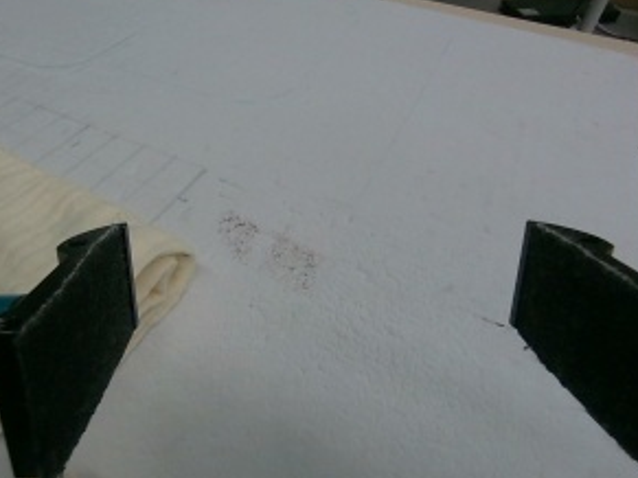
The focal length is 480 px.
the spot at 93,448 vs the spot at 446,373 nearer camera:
The spot at 93,448.
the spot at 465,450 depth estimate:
154 mm.
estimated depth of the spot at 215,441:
147 mm.
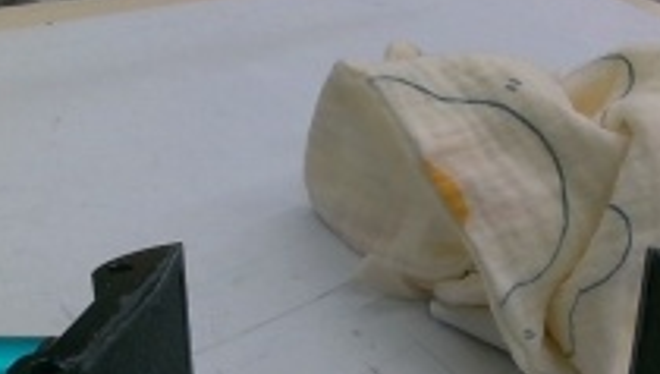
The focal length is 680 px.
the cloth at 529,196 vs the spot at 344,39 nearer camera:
The cloth at 529,196.
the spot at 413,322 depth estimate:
216 mm.
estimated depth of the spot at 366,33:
409 mm.
